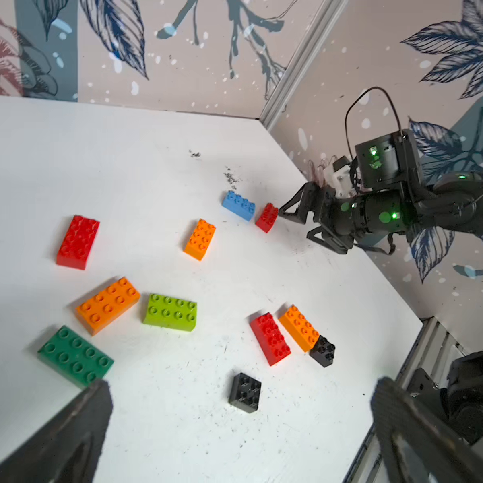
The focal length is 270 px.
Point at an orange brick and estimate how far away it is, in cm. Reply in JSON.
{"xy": [118, 297], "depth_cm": 31.9}
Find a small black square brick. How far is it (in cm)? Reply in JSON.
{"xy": [246, 388], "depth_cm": 33.5}
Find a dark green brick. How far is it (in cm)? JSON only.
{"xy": [72, 356], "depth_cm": 26.9}
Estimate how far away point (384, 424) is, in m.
0.088
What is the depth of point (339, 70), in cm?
72.8
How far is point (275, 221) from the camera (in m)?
0.600
